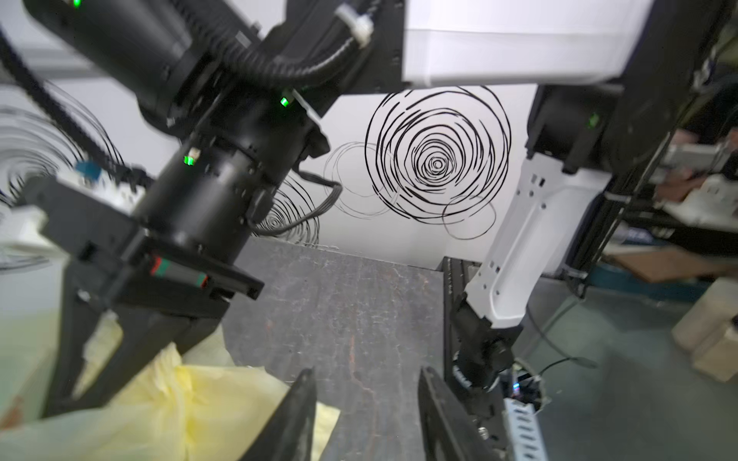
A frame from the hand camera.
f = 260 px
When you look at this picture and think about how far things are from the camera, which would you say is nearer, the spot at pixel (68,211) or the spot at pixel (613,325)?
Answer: The spot at pixel (68,211) is the nearer one.
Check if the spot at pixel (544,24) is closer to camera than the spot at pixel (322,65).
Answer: No.
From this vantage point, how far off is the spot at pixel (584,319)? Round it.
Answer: The depth is 0.54 metres.
